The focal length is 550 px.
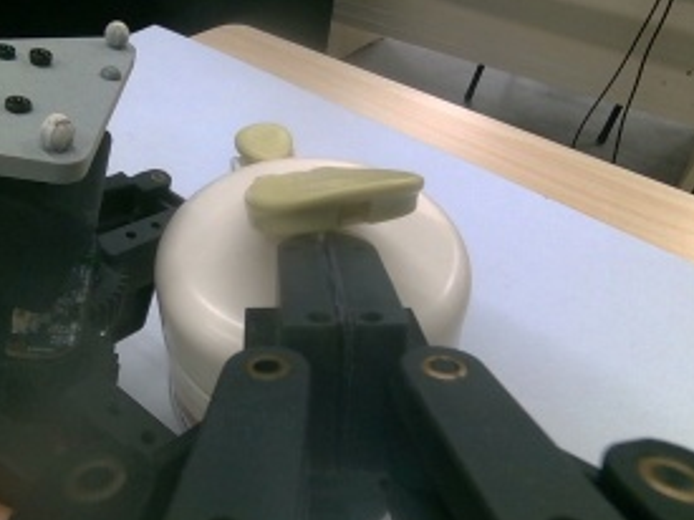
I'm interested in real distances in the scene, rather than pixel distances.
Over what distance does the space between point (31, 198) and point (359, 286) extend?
0.061 m

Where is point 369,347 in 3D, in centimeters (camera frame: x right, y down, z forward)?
(0.3, 1.2, 7.7)

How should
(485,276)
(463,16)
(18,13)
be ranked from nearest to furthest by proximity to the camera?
1. (485,276)
2. (18,13)
3. (463,16)

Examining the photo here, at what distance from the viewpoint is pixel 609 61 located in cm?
131.2

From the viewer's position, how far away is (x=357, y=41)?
6.542 ft

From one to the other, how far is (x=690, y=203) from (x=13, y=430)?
16.46 inches

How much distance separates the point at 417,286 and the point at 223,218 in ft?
0.153

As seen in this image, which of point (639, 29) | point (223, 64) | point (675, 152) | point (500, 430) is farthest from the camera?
point (675, 152)

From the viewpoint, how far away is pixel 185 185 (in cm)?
32.9

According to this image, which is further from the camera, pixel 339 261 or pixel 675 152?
pixel 675 152

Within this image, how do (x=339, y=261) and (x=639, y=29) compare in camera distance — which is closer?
(x=339, y=261)

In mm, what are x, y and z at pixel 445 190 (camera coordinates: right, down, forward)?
(58, -42, 343)

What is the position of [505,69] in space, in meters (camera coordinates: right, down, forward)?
(0.400, -0.488, 1.453)

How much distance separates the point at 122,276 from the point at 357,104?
345 mm

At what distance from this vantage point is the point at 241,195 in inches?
5.28

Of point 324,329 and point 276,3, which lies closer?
point 324,329

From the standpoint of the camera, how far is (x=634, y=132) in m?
1.676

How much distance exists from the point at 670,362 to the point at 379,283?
8.89 inches

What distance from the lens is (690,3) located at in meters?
1.183

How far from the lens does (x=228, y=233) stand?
11.9 cm

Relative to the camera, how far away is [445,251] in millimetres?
123

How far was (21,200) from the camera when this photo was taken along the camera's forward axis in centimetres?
9.1

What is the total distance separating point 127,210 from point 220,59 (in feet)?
1.068
